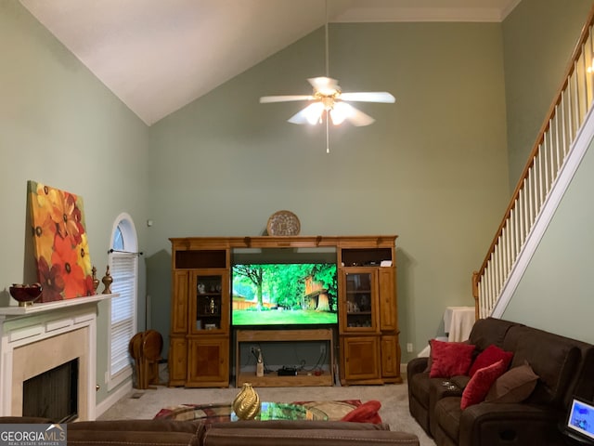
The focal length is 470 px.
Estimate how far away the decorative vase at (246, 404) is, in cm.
343.9
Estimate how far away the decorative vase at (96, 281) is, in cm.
463.3
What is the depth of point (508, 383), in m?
3.285
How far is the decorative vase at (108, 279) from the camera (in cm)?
484.8
